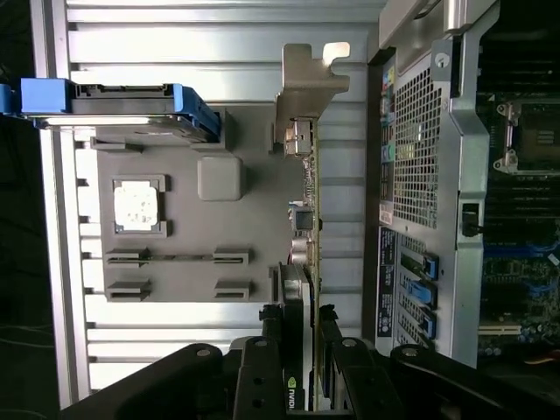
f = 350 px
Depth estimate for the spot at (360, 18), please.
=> 35.0 cm
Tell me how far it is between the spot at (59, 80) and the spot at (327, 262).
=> 28.6 cm
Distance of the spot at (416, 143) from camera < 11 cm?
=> nope
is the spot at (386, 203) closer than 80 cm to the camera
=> yep
